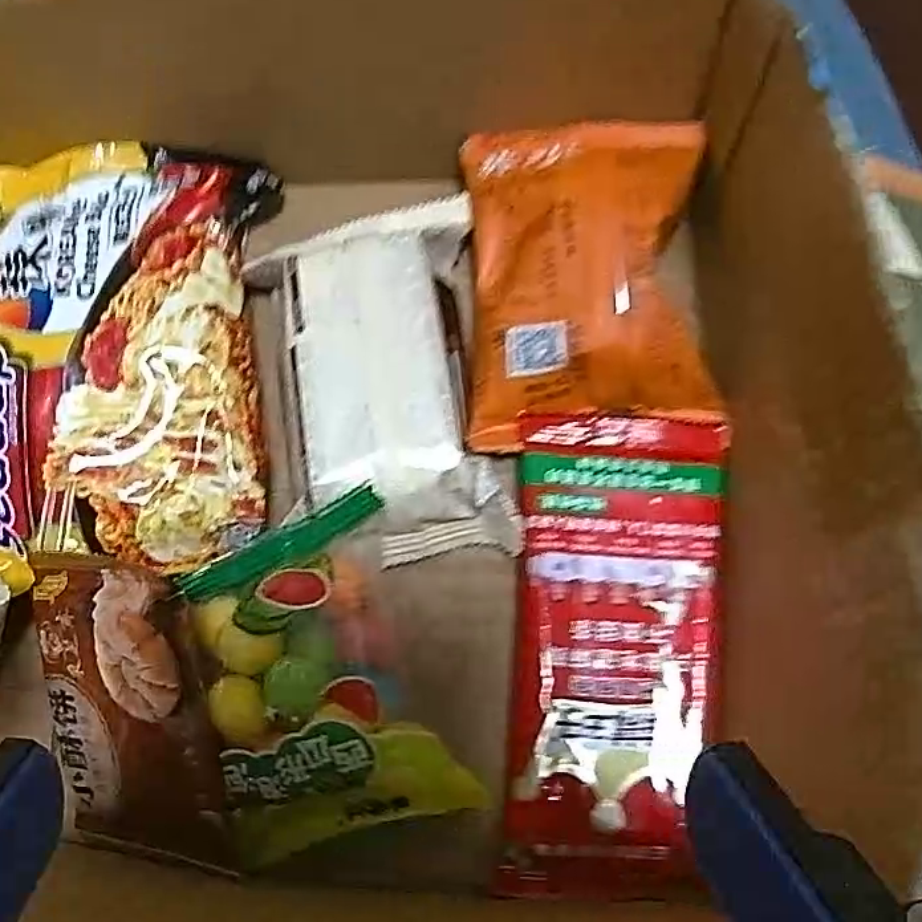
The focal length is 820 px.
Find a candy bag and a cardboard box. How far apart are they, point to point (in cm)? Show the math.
Candy bag: at (284, 622), depth: about 21.1 cm
Cardboard box: at (336, 59), depth: about 22.8 cm
Offset in the image plane: about 17.1 cm
Depth offset = 22.8 - 21.1 = 1.7 cm
Straight-line distance = sqrt(offset in the image plane^2 + depth offset^2) = sqrt(17.1^2 + 1.7^2) = 17.2 cm
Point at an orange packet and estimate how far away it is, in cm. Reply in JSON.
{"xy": [579, 208], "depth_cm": 22.7}
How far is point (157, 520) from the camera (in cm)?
23.3
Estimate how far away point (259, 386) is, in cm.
25.5
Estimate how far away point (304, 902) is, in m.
0.187
